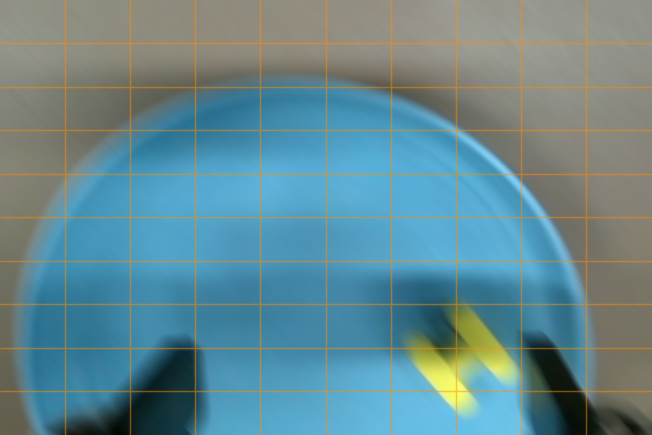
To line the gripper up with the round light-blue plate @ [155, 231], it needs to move 0.079 metres to the left.
